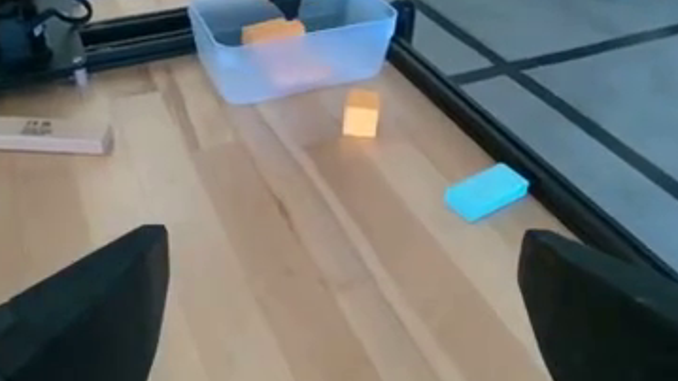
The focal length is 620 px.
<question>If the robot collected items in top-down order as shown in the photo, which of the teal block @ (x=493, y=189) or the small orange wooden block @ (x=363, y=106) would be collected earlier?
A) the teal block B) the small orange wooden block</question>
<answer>B</answer>
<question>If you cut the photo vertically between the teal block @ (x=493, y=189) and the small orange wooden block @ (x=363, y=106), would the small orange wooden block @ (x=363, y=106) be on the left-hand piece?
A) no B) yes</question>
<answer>B</answer>
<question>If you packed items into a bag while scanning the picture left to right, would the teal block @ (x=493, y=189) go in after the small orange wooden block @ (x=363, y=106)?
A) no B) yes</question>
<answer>B</answer>
